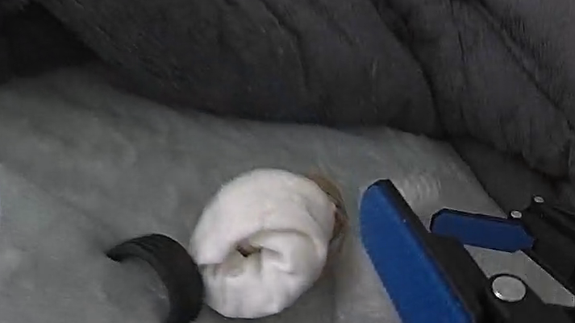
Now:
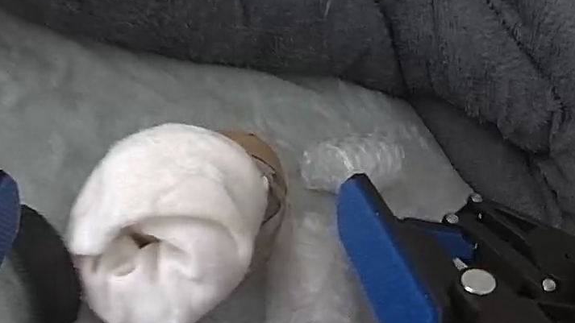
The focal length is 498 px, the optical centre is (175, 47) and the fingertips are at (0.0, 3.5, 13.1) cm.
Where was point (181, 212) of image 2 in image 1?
[280, 227]
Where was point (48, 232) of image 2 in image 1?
[180, 250]
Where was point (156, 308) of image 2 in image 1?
[262, 297]
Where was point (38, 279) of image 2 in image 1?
[175, 284]
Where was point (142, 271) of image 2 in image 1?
[250, 272]
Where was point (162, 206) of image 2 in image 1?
[267, 223]
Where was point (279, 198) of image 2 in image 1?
[342, 221]
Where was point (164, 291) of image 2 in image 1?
[267, 284]
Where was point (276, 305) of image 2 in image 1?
[342, 299]
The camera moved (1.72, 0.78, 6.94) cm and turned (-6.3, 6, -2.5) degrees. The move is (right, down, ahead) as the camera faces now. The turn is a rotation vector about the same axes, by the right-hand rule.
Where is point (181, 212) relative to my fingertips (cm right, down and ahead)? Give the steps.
Match in image 1: (280, 227)
Lens distortion: too large to triangulate
Estimated depth ≈ 12.8 cm
Right of the camera ≈ 0.2 cm
Down from the camera ≈ 4.4 cm
Offset = (right, down, depth) - fingertips = (0.2, 4.4, 12.8) - (0.0, 3.5, 13.1) = (0.2, 0.9, -0.3) cm
Would closing now pinch that exact spot? yes
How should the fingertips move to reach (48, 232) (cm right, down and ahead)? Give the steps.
Match in image 1: (180, 250)
Lens distortion: too large to triangulate
Estimated depth ≈ 14.7 cm
Right of the camera ≈ -4.0 cm
Down from the camera ≈ 5.9 cm
Offset = (right, down, depth) - fingertips = (-4.0, 5.9, 14.7) - (0.0, 3.5, 13.1) = (-4.0, 2.4, 1.6) cm
Would closing now pinch that exact spot? no
